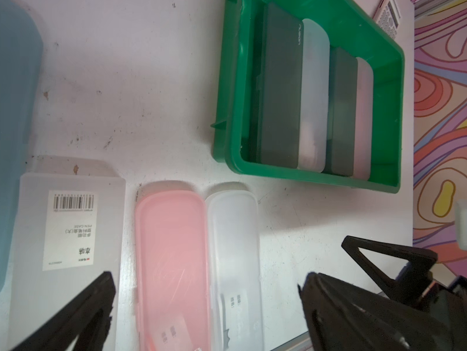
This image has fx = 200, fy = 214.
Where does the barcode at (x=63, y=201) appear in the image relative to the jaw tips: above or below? Above.
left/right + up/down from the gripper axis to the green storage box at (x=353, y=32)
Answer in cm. Right 23.5 centimeters and up 13.4 centimeters.
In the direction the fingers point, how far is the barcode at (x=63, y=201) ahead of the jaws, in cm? Around 6.2 centimeters.
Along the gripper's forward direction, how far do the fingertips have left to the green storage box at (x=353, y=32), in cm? Around 31.3 centimeters.
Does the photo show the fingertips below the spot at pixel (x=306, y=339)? No.
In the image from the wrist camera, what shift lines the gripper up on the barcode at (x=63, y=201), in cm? Left 11.0 centimeters and up 0.2 centimeters.
